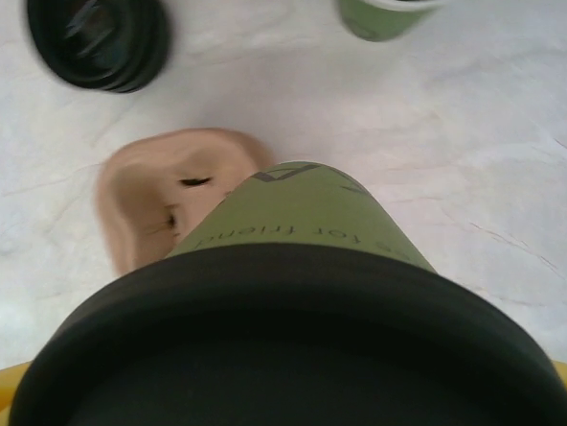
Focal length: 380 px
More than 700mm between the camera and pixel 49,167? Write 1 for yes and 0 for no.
0
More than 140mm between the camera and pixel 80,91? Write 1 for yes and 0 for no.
1
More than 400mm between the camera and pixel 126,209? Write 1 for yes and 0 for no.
0
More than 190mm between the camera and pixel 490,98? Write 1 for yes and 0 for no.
1
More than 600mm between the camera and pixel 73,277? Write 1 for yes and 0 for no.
0
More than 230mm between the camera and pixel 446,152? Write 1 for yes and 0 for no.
1
